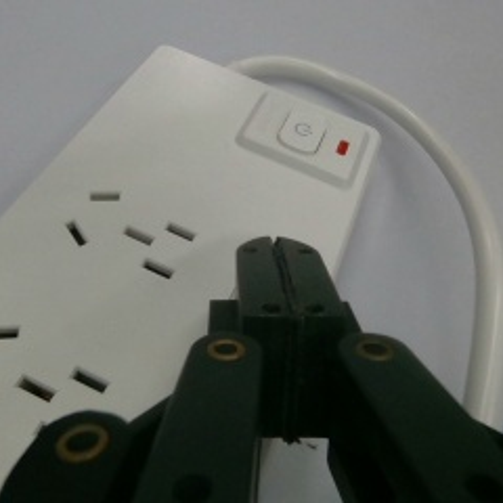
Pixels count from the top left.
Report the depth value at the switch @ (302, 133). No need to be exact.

Roughly 14 centimeters.

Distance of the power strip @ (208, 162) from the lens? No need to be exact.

14 centimeters.

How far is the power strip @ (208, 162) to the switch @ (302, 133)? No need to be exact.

I'd say 3 centimeters.

